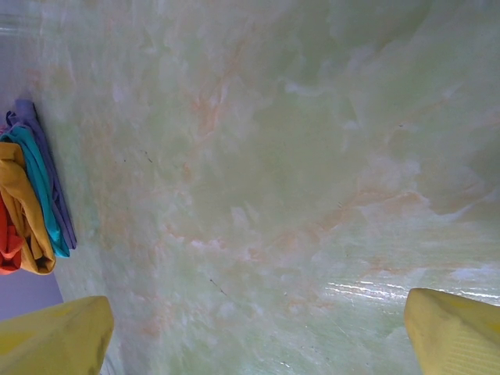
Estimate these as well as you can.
the orange-red fabric at pixel (x=11, y=242) separation from fingertips ... 43.8 centimeters
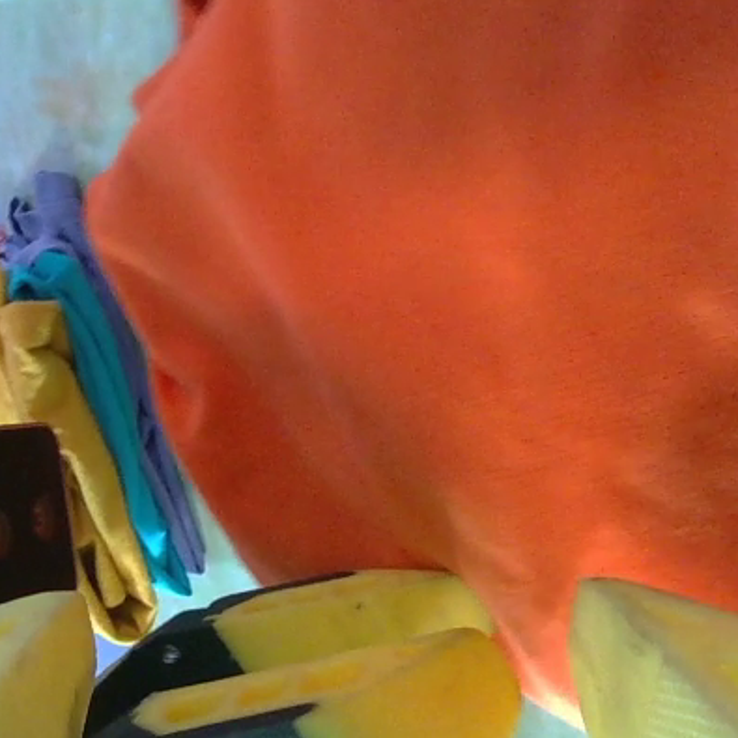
the orange-red fabric at pixel (x=501, y=208) separation from fingertips ... 7.4 centimeters
